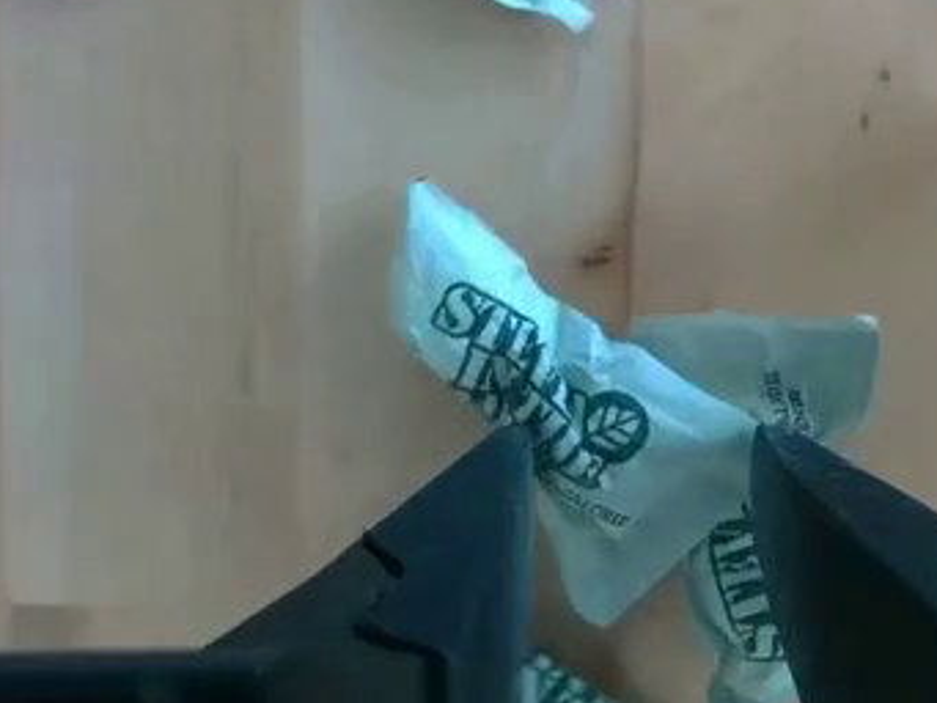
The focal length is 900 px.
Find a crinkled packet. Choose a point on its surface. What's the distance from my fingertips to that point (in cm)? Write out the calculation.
Where the fingertips would meet: pixel (665, 477), depth ≈ 10.9 cm
Crinkled packet: pixel (641, 440), depth ≈ 10.1 cm
Forward = object depth - fingertip depth = 10.1 - 10.9 = -0.8 cm
Right of the fingertips ≈ -0.3 cm
Down from the fingertips ≈ -0.5 cm
Straight-line distance = √(forward² + right² + down²) = √((-0.8)² + (-0.3)² + (-0.5)²) = 1.0 cm
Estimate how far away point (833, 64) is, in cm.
11.2
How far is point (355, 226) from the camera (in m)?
0.117
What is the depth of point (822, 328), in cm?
9.9
